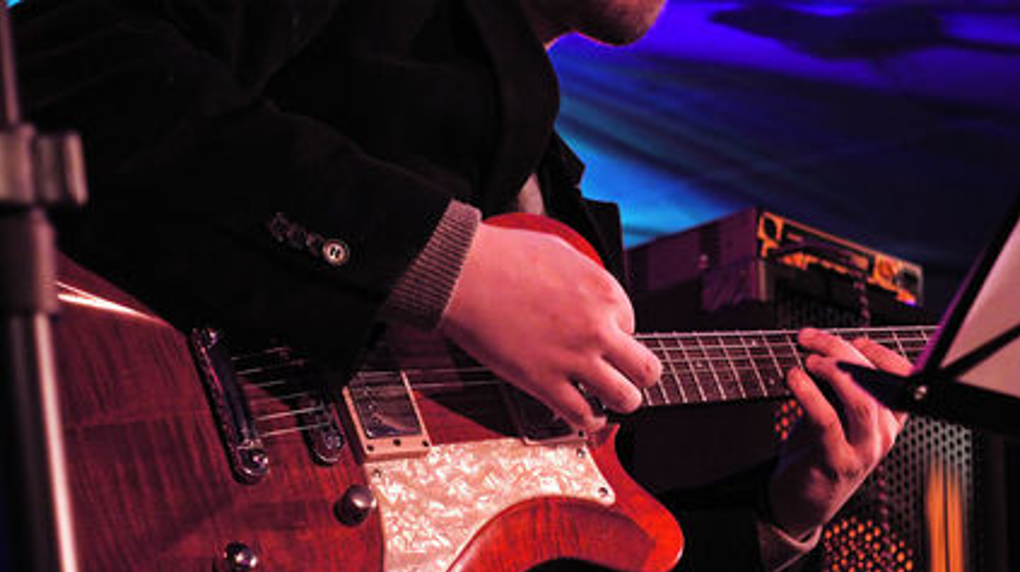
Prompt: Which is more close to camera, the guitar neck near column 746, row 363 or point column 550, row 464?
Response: It's point column 550, row 464.

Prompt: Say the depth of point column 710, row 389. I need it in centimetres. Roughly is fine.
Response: It's about 136 centimetres away.

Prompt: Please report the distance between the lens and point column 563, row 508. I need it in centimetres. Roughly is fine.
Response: It's about 119 centimetres away.

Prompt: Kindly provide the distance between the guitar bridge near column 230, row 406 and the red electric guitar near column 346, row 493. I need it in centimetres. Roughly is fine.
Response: ~9 centimetres

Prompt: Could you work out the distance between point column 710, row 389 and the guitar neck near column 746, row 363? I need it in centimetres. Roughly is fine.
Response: About 6 centimetres, straight-line.

